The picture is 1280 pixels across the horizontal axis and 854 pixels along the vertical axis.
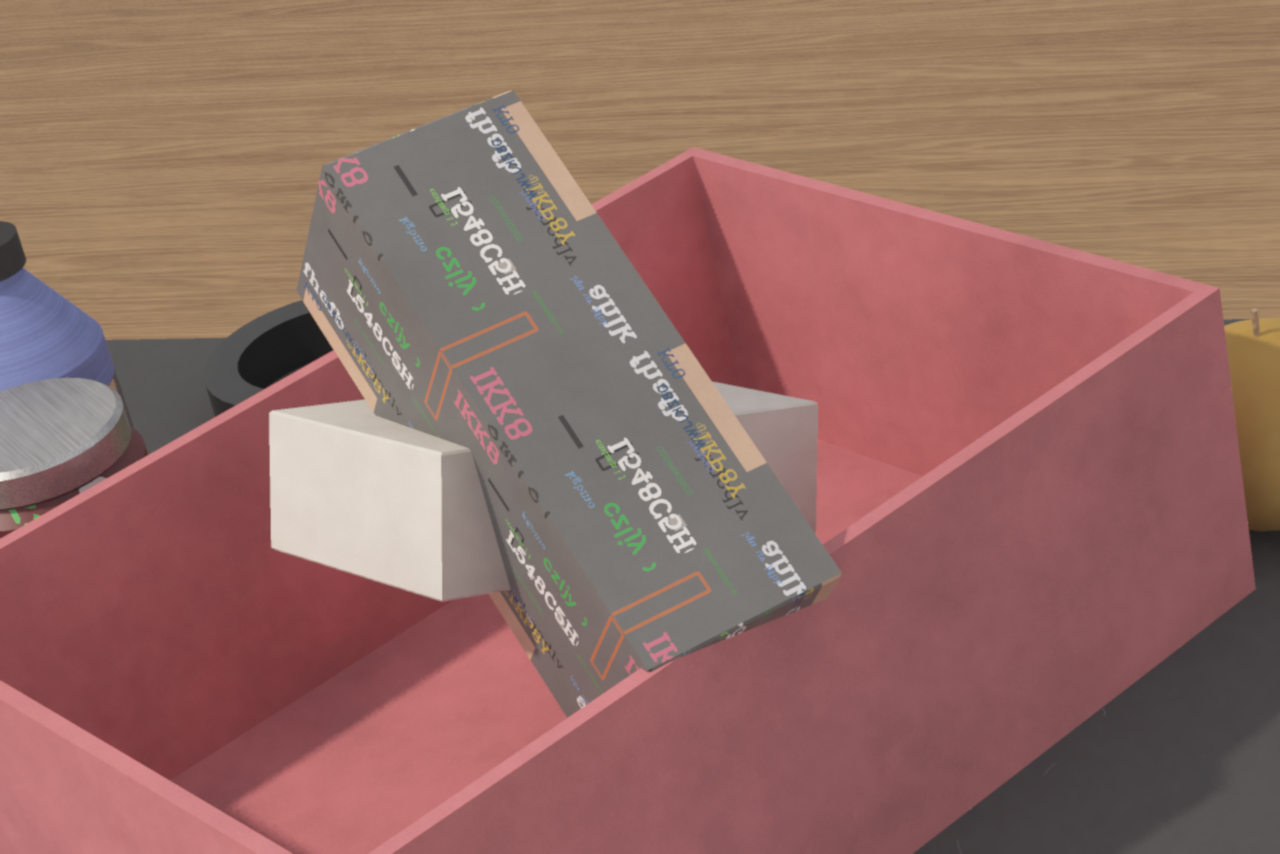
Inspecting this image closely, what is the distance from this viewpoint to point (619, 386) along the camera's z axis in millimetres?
931

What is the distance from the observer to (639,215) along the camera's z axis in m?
1.187

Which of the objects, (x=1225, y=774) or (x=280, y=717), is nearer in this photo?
(x=1225, y=774)

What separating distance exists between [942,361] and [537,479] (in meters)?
0.274

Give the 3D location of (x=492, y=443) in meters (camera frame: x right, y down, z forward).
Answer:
(-0.044, 0.005, 0.919)

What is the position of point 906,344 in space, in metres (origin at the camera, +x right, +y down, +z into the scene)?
(0.100, -0.031, 1.152)

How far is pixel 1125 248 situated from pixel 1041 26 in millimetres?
526

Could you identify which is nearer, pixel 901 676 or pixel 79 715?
pixel 901 676

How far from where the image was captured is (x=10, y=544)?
1.033m

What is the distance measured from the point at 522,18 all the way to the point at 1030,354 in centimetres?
239.5

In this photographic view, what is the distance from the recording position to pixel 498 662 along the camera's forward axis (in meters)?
1.128

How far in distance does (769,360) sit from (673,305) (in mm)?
46

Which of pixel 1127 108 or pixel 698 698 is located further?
pixel 1127 108

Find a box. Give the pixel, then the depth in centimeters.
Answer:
[554, 399], 92.4 centimeters

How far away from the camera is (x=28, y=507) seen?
1064mm

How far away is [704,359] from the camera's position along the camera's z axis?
4.035 ft

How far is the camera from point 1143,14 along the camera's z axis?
3106 mm

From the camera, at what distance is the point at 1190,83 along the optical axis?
2940 millimetres
